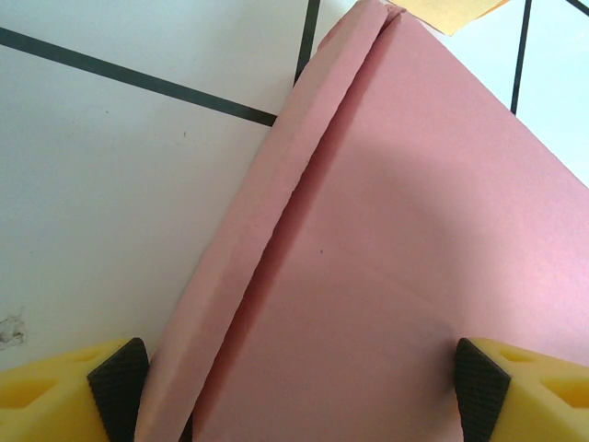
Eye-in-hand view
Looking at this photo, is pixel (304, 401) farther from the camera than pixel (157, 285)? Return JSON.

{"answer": false}

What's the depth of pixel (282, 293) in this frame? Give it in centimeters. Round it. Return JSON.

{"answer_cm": 7}

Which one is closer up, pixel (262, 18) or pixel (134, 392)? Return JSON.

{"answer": "pixel (134, 392)"}

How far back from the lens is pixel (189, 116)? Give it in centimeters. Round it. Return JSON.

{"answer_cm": 10}

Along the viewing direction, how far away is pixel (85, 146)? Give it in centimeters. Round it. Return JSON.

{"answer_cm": 9}

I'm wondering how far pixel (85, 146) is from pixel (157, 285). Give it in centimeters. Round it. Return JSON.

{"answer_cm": 4}

